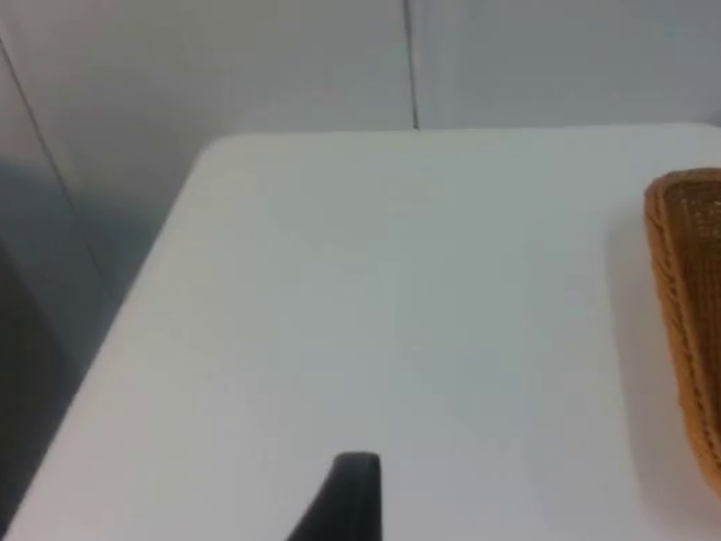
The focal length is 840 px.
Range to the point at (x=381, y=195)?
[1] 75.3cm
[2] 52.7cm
1
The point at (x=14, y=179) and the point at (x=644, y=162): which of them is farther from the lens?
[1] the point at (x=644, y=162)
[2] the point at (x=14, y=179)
2
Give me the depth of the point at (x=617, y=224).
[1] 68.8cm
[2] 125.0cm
1
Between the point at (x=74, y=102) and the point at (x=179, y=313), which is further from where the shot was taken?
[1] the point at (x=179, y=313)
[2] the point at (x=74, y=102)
2
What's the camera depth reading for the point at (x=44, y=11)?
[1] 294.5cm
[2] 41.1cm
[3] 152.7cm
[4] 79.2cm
4
